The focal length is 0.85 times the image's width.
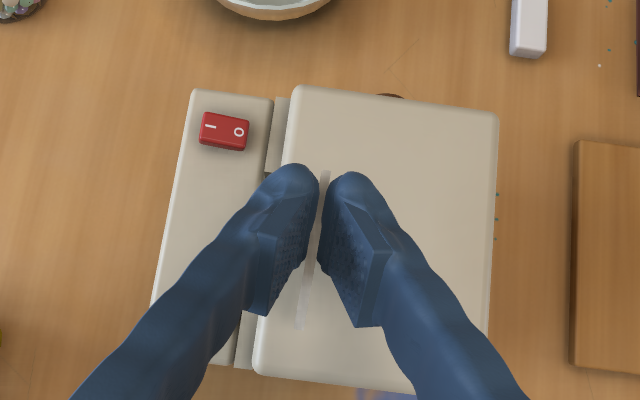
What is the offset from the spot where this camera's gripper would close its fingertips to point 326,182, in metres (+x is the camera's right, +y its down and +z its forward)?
(0.003, -0.009, -0.004)

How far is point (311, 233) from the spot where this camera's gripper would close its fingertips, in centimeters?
1.1

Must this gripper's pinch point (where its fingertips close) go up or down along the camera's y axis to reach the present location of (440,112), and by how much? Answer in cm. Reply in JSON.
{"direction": "up", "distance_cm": 4.7}

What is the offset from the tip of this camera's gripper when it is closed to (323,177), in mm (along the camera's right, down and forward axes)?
(2, -11, -4)

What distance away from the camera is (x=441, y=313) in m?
0.121

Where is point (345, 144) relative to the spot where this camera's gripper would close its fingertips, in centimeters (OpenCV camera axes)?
(1.3, -3.0, 8.5)

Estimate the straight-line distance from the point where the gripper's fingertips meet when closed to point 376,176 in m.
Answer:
0.088

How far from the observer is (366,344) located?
9.53 inches

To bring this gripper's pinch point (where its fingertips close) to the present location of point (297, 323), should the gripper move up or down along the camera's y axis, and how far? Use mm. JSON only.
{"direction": "down", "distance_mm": 33}

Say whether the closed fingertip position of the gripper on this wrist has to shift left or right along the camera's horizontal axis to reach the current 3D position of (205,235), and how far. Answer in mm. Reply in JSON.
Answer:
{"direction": "left", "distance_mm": 56}

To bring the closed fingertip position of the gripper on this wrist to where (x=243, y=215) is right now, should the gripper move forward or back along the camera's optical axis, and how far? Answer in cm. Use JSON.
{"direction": "back", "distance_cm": 3.3}

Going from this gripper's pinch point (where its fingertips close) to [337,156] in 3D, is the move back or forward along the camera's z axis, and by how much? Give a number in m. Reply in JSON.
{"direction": "forward", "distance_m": 0.083}

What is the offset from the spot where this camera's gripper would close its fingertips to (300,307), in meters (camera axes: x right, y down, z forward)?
(-0.005, 0.029, -0.014)

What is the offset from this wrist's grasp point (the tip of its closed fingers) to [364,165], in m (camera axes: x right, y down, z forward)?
(0.022, -0.020, 0.083)

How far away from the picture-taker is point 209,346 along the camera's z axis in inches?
4.64

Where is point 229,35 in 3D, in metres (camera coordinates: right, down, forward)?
(-0.067, -0.123, 0.406)

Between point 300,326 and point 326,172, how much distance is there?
0.048m

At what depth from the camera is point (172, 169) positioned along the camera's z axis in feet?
1.251
